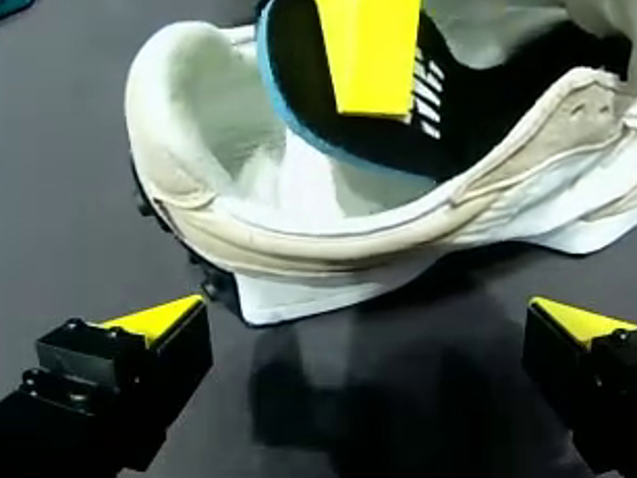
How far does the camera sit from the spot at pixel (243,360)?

Approximately 18.9 cm

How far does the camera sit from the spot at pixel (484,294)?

Approximately 18.2 cm

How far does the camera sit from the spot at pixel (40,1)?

Approximately 28.5 cm

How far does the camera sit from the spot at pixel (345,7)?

Approximately 9.0 cm

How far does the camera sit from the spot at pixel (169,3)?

Approximately 25.6 cm

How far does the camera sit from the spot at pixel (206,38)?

Approximately 11.2 cm

